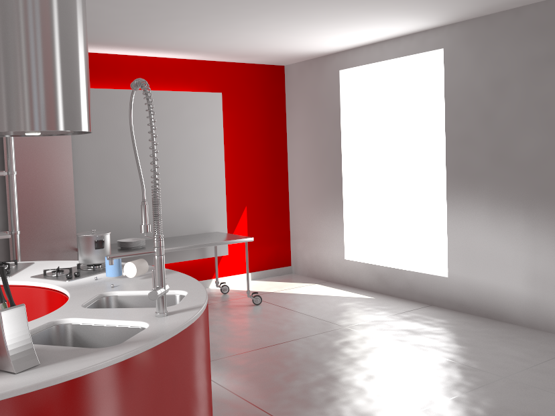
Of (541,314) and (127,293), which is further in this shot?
(541,314)

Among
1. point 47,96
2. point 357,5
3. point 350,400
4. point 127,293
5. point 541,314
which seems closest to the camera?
point 127,293

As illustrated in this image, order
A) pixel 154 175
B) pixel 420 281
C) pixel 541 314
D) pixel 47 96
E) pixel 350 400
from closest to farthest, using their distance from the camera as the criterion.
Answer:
pixel 154 175
pixel 47 96
pixel 350 400
pixel 541 314
pixel 420 281

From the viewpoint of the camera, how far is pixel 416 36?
5647mm

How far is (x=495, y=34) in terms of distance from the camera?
4.99m

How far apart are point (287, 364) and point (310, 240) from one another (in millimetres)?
3045

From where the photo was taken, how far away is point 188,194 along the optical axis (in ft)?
20.7

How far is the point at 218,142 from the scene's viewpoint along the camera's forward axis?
6.49 meters

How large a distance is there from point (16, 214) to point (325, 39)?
3.29 m

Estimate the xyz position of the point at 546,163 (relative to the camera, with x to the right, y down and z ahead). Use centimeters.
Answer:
(210, -35, 473)

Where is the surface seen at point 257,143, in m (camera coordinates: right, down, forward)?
(-0.25, -0.78, 7.15)

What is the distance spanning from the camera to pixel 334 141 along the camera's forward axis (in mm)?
6709

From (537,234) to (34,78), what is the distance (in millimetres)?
3906

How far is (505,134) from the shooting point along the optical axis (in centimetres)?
499

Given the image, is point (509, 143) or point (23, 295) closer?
point (23, 295)

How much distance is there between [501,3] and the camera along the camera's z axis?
183 inches

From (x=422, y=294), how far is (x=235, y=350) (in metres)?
2.16

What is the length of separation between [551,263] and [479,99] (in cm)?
148

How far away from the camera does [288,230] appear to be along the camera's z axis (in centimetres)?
749

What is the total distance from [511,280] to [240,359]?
7.82 feet

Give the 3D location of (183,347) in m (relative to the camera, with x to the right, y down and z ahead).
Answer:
(-0.34, 0.50, 2.15)

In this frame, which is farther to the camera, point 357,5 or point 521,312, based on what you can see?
point 521,312

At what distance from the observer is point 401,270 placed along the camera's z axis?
19.8 ft
